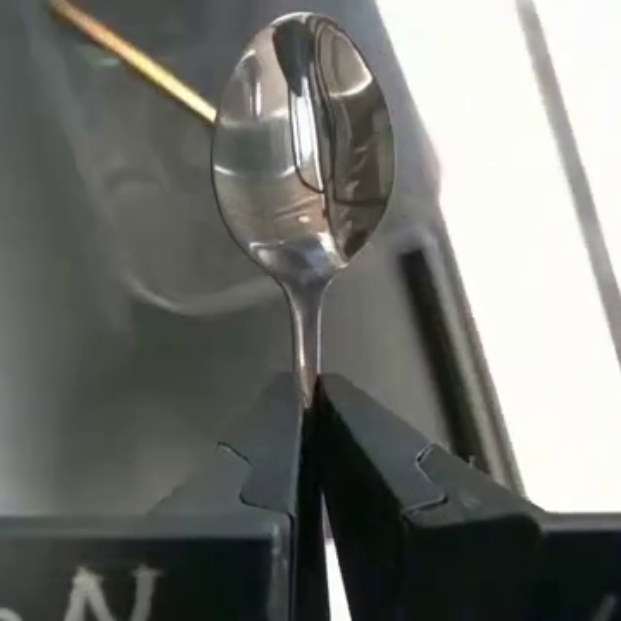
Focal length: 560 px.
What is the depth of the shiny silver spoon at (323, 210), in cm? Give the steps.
Physical size ≈ 3.2 cm
Edges: (221, 210), (385, 210)
Apparent size = 385 - 221 = 164 px
Distance = focal length × physical size / apparent size = 560 × 3.2 / 164 = 10.9 cm
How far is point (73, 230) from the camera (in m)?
0.27
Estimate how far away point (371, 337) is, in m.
0.30
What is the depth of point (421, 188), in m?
0.31
